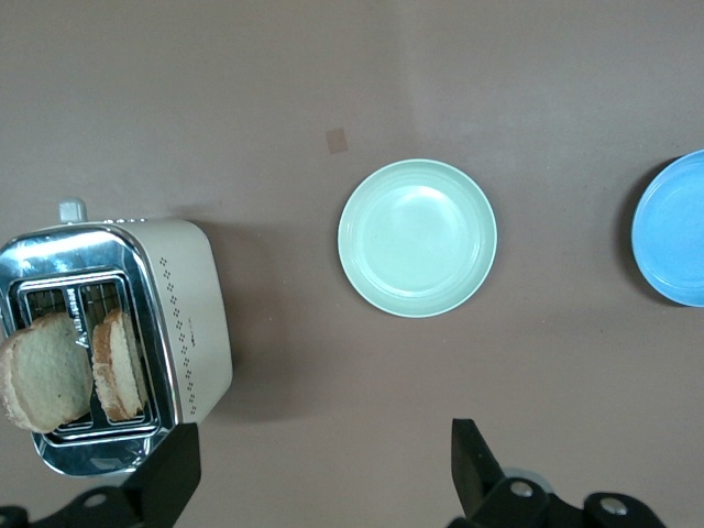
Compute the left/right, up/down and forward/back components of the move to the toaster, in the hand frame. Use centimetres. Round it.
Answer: Left: 24 cm; up: 4 cm; forward: 23 cm.
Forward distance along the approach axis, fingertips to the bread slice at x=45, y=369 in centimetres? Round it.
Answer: About 22 cm.
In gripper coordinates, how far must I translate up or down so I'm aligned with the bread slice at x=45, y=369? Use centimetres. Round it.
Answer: Down: 5 cm.
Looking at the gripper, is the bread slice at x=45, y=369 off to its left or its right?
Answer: Left.
